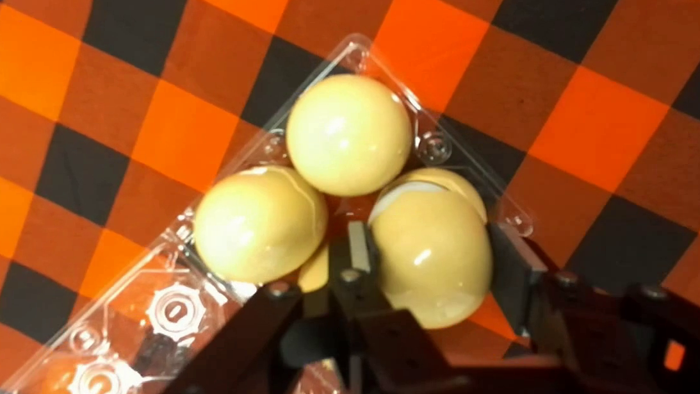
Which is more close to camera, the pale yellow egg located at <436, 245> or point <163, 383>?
pale yellow egg located at <436, 245>
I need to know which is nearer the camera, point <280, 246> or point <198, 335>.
point <280, 246>
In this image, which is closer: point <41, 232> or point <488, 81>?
point <488, 81>
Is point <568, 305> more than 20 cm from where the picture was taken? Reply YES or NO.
NO
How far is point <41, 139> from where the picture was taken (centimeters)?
22.6
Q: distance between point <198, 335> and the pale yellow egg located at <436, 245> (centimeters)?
15.0
